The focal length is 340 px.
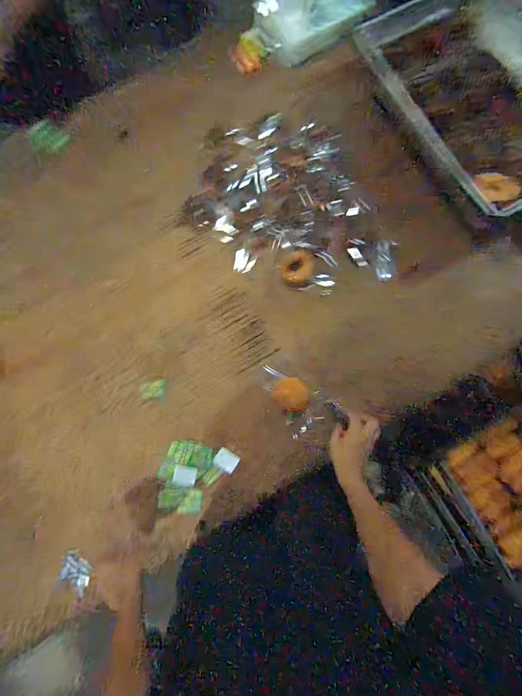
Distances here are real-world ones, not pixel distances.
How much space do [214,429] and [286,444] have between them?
0.572 ft

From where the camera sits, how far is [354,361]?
2.502 feet

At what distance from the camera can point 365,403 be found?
0.729m

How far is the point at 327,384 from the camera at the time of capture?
2.525 feet

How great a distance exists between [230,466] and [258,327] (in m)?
0.333

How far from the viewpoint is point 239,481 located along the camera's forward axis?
0.765 meters

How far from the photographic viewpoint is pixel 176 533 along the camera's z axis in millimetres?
719

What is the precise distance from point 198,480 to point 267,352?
1.097ft

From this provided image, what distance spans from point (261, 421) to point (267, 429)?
0.024m

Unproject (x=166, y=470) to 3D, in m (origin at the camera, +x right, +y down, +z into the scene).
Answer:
(-0.212, 0.276, 0.754)

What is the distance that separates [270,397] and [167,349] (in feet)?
0.896

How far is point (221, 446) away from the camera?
797 millimetres

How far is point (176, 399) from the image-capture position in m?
0.790

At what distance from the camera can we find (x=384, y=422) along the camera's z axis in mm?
680

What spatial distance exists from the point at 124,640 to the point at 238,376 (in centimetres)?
55.3

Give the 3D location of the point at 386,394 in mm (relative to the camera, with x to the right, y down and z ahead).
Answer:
(263, 97, 714)

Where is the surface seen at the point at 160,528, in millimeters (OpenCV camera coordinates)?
(-216, 388, 718)

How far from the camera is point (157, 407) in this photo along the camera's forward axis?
774 mm
